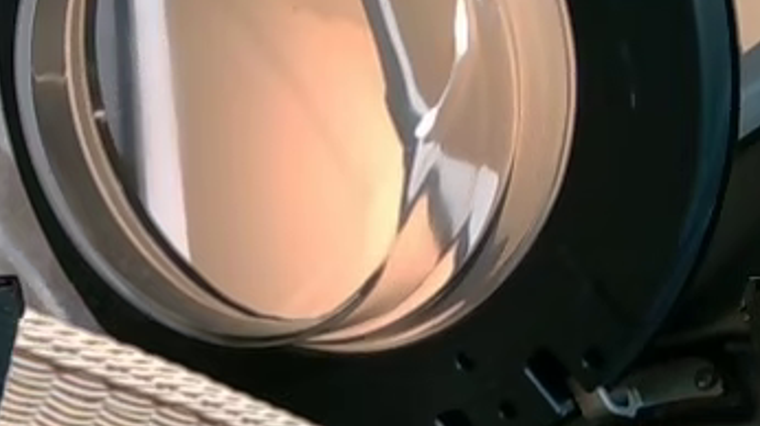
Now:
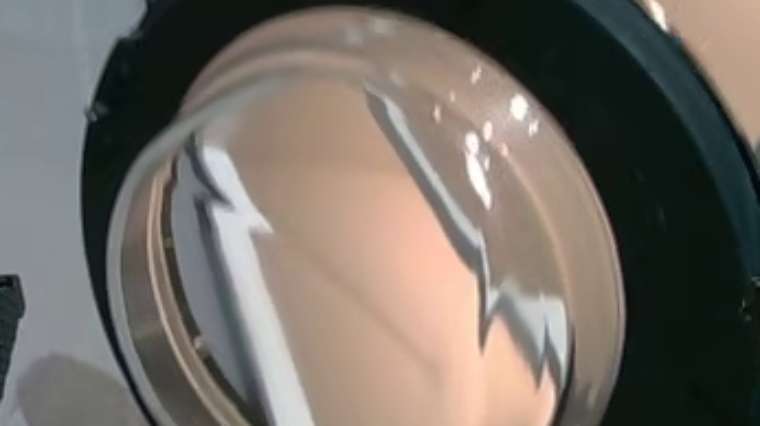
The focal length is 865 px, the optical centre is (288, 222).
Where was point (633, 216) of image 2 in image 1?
[604, 91]
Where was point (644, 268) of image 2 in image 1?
[595, 148]
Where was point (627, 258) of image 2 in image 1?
[581, 132]
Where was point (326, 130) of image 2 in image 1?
out of view
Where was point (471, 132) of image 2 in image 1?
out of view
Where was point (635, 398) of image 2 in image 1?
[539, 275]
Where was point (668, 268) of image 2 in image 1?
[619, 155]
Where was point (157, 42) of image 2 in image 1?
out of view
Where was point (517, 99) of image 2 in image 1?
out of view
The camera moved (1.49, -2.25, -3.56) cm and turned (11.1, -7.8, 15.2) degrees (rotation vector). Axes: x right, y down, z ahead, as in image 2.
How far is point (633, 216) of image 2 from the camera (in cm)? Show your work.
In image 1: (604, 91)
Lens distortion: small
Without the rotation = (604, 91) rotated by (-11.1, 7.8, -15.2) degrees = (710, 158)
Parallax in x = 710 - 633 = 77 px
Pixels from centre = 710 - 288 = 422 px
Depth = (focal length * move right - pixels from centre * move ahead) / parallax = (865 * 1.49 - 422 * (-3.56)) / 77 = (1288.85 - (-1502.32)) / 77 = 2791.17 / 77 = 36.2 cm
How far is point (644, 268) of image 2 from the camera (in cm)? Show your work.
In image 1: (595, 148)
Lens distortion: small
Without the rotation = (595, 148) rotated by (-11.1, 7.8, -15.2) degrees = (721, 217)
Parallax in x = 721 - 644 = 77 px
Pixels from centre = 721 - 288 = 433 px
Depth = (focal length * move right - pixels from centre * move ahead) / parallax = (865 * 1.49 - 433 * (-3.56)) / 77 = (1288.85 - (-1541.48)) / 77 = 2830.33 / 77 = 36.8 cm
